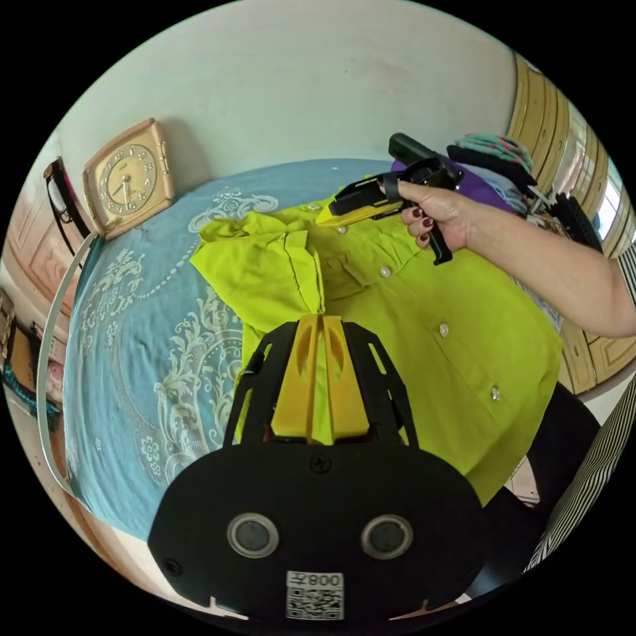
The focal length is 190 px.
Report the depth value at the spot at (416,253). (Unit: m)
0.307
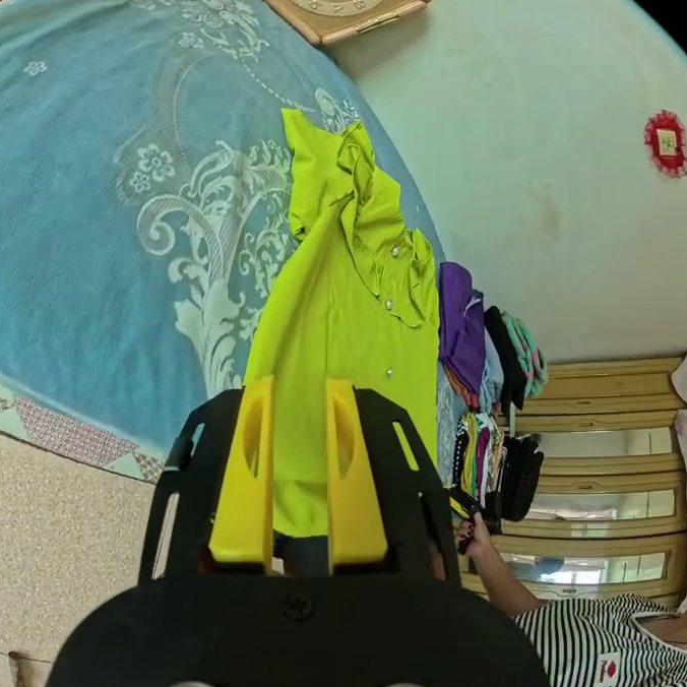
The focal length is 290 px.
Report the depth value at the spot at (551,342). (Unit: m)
1.533
